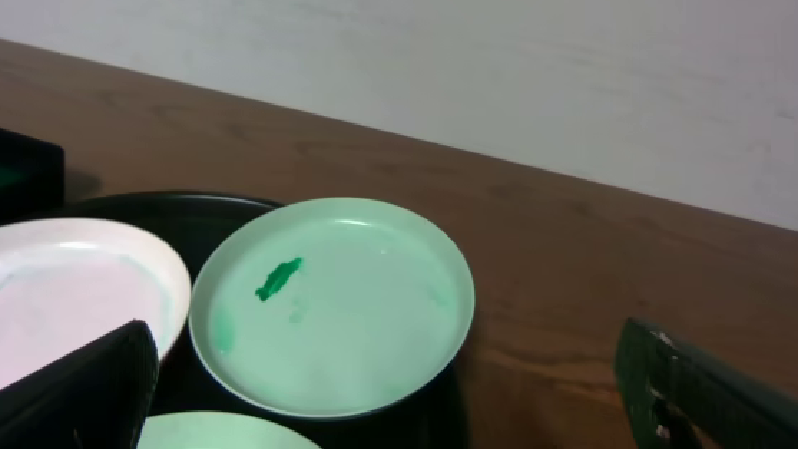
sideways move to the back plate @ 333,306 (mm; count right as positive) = -32
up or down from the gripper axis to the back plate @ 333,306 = down
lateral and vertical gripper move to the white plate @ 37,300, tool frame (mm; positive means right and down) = [-223, 121]
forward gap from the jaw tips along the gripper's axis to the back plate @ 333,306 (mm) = 189
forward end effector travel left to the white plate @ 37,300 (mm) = 171
